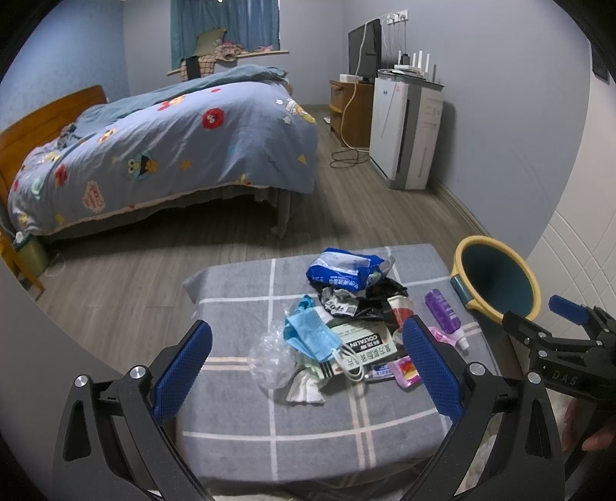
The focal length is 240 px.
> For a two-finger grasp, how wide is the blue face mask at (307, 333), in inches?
2.1 in
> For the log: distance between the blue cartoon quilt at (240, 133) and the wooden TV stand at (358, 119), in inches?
44.3 in
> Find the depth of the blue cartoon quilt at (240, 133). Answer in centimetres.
66.7 cm
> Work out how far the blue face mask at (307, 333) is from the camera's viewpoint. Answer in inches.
12.0 in
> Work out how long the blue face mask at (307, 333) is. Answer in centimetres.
7.8 cm
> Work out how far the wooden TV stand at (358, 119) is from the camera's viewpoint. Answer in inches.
57.3 in
